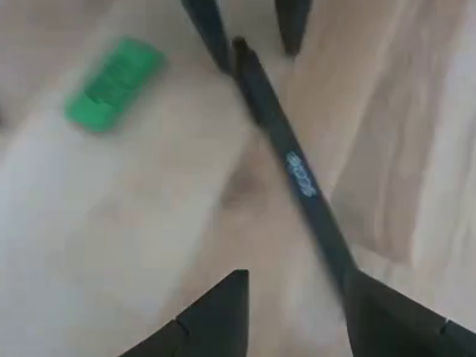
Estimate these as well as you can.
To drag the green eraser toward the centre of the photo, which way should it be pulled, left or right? right
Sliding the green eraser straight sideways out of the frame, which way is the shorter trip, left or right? left
